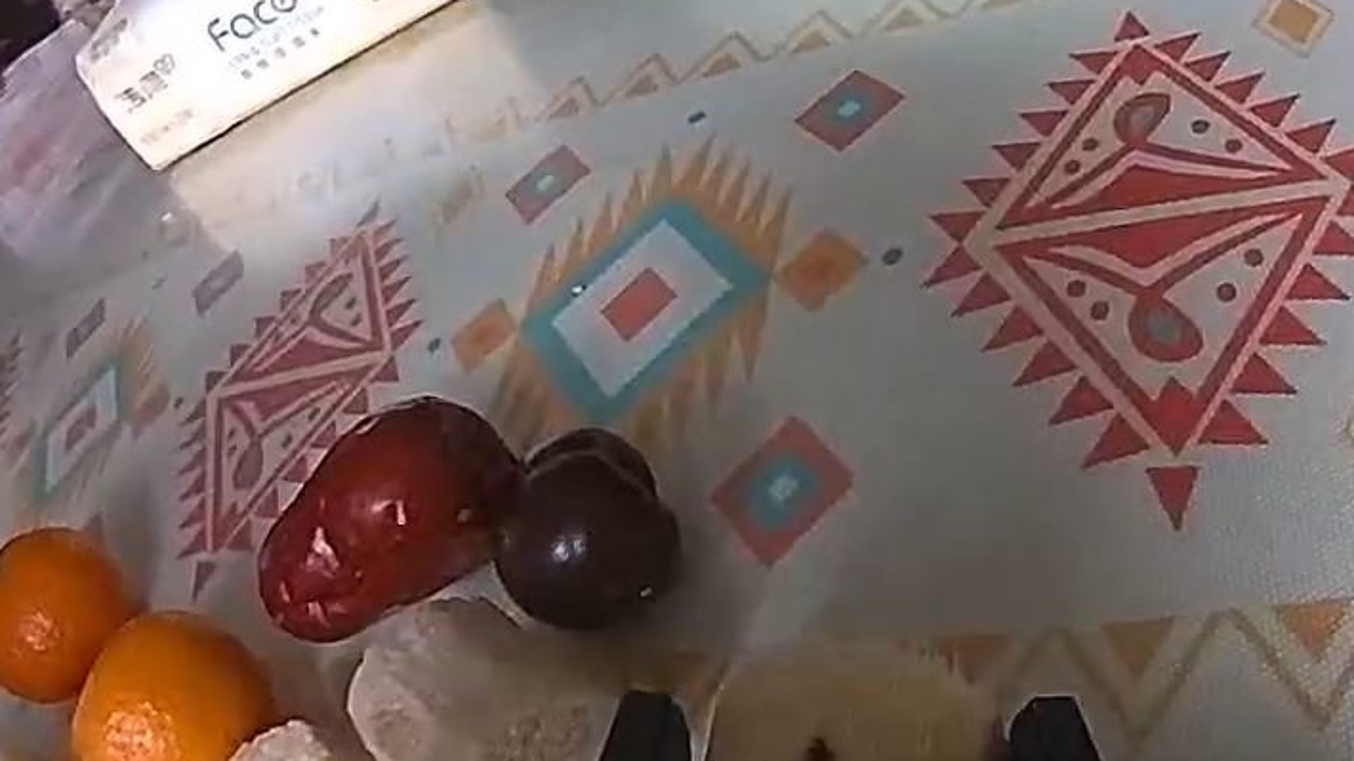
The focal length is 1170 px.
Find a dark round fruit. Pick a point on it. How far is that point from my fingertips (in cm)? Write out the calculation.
Where the fingertips would meet: pixel (847, 746), depth ≈ 12.9 cm
Dark round fruit: pixel (584, 550), depth ≈ 15.4 cm
Ahead = object depth - fingertip depth = 15.4 - 12.9 = 2.5 cm
Right of the fingertips ≈ -3.5 cm
Down from the fingertips ≈ -2.0 cm
Straight-line distance = sqrt(ahead^2 + right^2 + down^2) = sqrt(2.5^2 + (-3.5)^2 + (-2.0)^2) = 4.7 cm
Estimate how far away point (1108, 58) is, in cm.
20.8
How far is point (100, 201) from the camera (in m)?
0.383
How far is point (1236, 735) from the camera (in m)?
0.125
